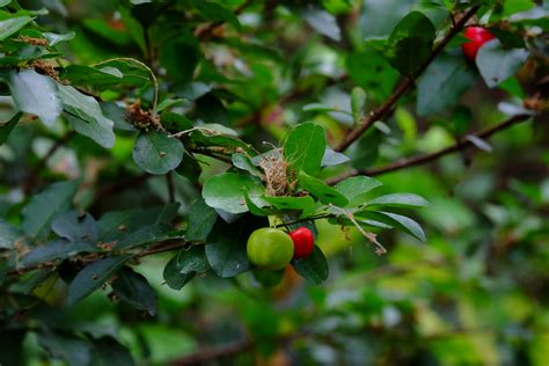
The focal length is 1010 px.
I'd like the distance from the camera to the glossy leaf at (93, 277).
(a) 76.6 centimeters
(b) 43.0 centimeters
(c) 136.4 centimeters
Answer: (b) 43.0 centimeters
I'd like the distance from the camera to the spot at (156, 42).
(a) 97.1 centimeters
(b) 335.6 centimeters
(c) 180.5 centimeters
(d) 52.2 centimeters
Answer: (d) 52.2 centimeters
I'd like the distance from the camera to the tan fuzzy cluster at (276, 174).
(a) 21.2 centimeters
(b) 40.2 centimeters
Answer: (b) 40.2 centimeters
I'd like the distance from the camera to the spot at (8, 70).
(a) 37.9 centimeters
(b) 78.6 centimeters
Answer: (a) 37.9 centimeters
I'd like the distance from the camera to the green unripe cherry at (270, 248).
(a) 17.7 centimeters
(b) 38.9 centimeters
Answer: (b) 38.9 centimeters
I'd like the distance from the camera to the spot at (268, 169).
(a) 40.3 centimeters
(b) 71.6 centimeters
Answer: (a) 40.3 centimeters
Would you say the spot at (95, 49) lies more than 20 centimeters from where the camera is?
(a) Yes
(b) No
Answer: (a) Yes
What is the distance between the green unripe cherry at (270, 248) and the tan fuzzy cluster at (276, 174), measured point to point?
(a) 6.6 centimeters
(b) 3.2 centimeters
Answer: (b) 3.2 centimeters
